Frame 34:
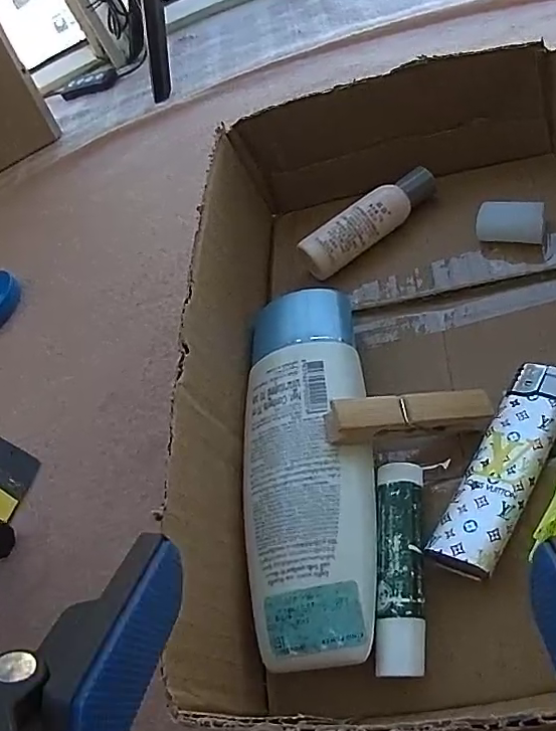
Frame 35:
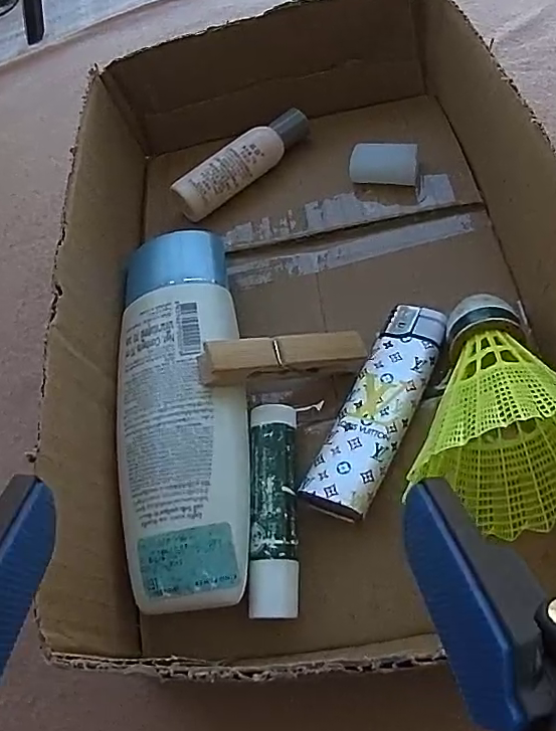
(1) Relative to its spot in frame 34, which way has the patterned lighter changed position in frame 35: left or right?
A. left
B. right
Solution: A.
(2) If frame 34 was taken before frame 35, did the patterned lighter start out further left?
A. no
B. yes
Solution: A.
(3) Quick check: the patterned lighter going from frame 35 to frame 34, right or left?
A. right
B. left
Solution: A.
